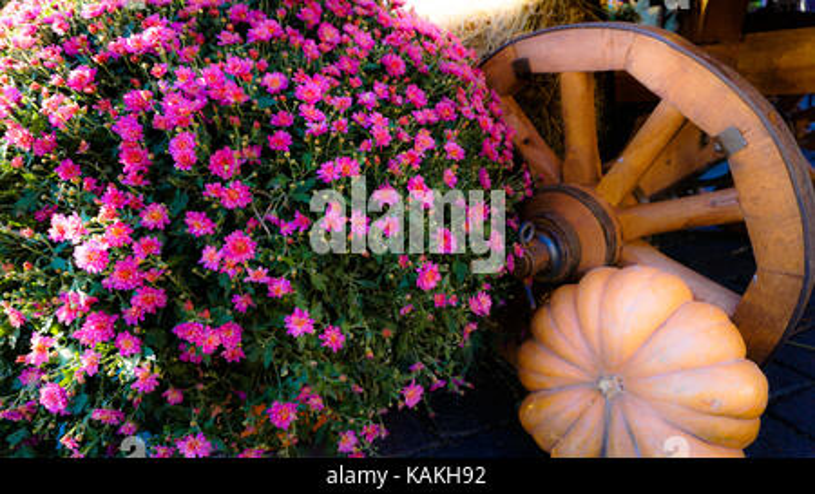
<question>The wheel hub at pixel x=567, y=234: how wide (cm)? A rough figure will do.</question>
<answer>The width of the wheel hub at pixel x=567, y=234 is 17 cm.</answer>
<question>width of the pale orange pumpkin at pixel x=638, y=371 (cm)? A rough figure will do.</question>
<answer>The physical width of the pale orange pumpkin at pixel x=638, y=371 comes out to 32 cm.</answer>
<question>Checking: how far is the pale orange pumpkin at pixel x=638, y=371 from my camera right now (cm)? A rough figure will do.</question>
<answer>The pale orange pumpkin at pixel x=638, y=371 sits 79 cm from the camera.</answer>
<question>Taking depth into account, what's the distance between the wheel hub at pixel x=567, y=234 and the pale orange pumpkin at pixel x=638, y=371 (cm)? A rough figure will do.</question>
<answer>The direct distance between the wheel hub at pixel x=567, y=234 and the pale orange pumpkin at pixel x=638, y=371 works out to 24 cm.</answer>
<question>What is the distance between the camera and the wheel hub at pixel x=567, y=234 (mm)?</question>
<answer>The wheel hub at pixel x=567, y=234 sits 949 mm from the camera.</answer>
